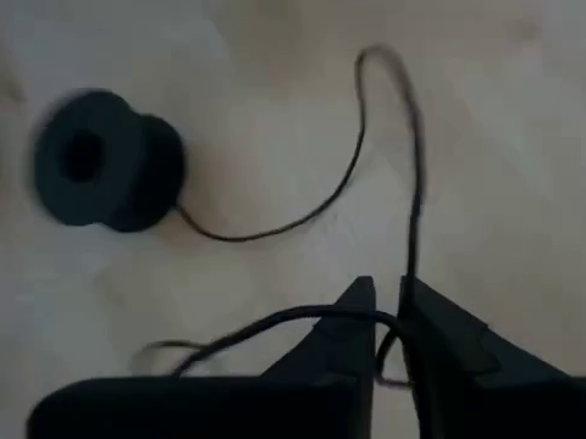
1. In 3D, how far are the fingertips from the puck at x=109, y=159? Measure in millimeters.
146mm
